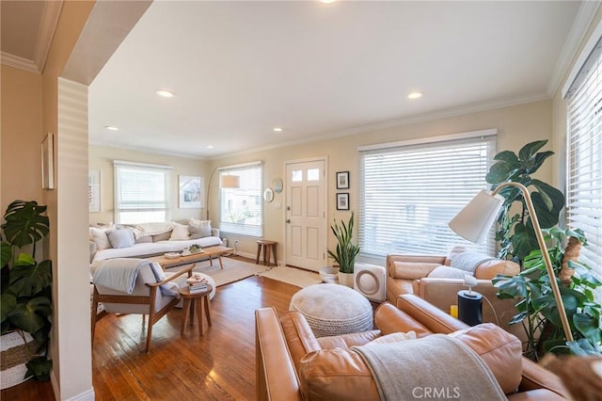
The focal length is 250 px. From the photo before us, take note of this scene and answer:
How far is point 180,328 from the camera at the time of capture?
2.50m

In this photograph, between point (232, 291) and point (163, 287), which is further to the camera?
point (232, 291)

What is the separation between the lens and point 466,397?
668 mm

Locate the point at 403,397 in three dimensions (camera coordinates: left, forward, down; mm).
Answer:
(-262, 643, 507)

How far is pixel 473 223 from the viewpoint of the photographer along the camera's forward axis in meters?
1.26

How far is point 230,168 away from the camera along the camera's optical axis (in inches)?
234

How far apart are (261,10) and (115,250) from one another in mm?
4210

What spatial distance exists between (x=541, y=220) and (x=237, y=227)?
521 cm

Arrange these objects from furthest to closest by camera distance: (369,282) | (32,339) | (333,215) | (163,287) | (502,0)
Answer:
(333,215) → (369,282) → (163,287) → (32,339) → (502,0)

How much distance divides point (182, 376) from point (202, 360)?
21 centimetres

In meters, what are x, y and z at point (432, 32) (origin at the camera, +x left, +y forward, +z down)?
(-0.87, 1.66, -1.11)

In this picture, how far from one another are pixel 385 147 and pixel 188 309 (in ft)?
10.5

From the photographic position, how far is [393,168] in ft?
11.9

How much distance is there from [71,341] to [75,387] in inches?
11.4

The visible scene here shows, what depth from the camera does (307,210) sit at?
463cm

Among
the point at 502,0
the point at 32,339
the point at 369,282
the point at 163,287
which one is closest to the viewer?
the point at 502,0

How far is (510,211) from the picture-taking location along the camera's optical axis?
283 cm

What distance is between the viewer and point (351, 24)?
5.16 ft

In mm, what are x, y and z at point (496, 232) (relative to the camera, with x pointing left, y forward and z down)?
(-2036, 2609, 338)

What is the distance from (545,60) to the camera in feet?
6.63

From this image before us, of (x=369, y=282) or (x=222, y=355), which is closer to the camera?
(x=222, y=355)

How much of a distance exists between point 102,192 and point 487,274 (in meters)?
6.14
